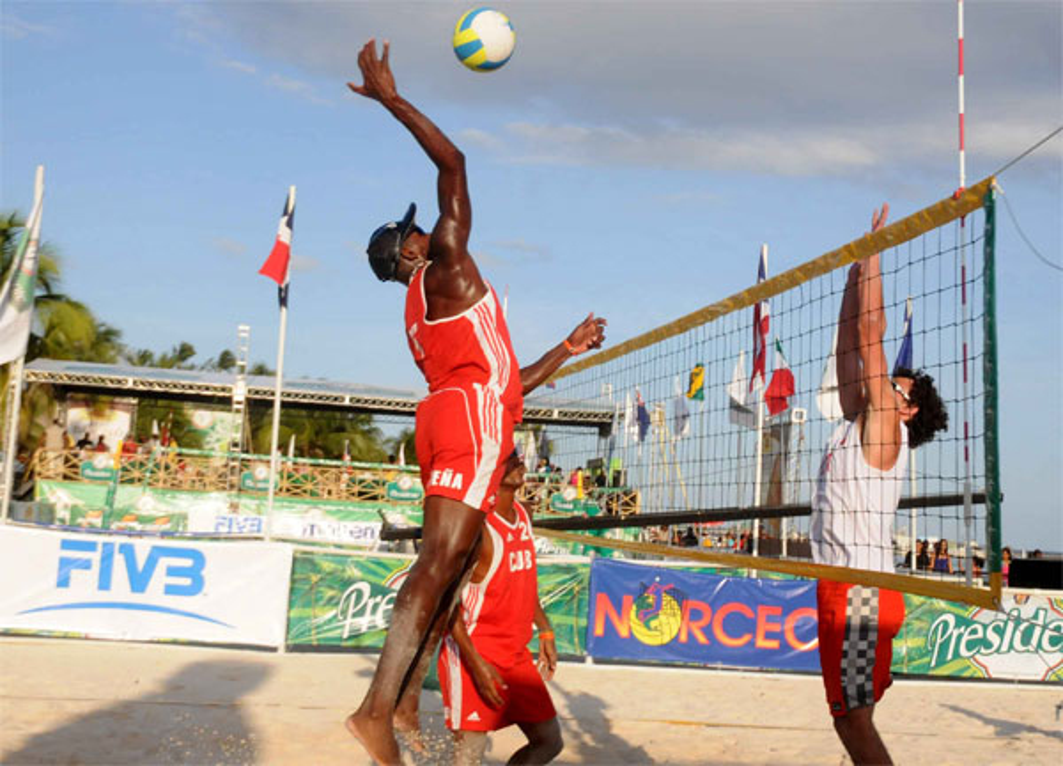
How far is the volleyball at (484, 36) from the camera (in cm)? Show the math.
Edge pixels: (484, 7), (484, 72)
Physical size ≈ 27.7 cm
Size in pixels = 72 - 7 = 65 px
Focal length ≈ 1040 px
Distance = focal length * physical size / size in pixels = 1040 * 27.7 / 65 = 443.2 cm
